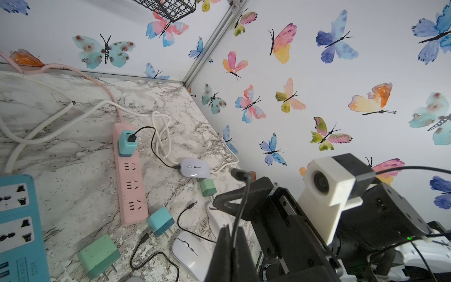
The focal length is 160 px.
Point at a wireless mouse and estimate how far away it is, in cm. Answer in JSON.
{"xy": [195, 168], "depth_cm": 49.7}
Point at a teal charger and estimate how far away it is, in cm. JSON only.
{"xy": [127, 143], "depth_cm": 33.4}
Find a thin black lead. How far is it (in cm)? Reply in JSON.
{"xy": [151, 146], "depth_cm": 45.4}
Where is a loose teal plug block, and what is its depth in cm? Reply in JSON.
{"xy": [160, 221], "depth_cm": 34.3}
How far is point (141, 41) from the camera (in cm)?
49.6
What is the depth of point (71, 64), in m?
0.416
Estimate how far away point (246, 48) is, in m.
0.668
